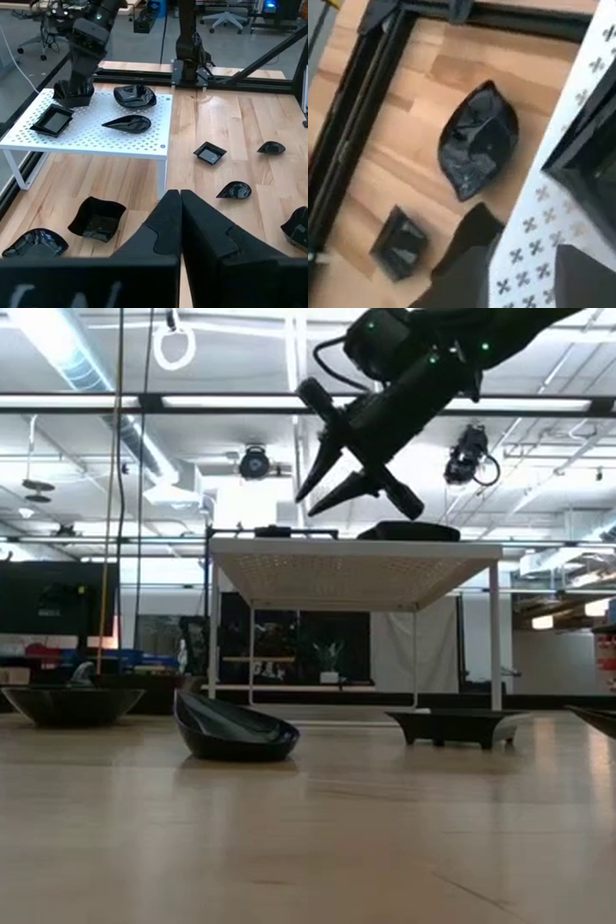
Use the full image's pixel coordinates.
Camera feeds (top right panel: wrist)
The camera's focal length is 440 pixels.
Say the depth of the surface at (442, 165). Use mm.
approximately 408 millimeters
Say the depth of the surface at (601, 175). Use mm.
approximately 170 millimeters
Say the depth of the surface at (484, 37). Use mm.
approximately 452 millimeters
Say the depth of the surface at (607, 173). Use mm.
approximately 169 millimeters
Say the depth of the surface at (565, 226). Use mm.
approximately 192 millimeters
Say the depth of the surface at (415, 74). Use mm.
approximately 508 millimeters
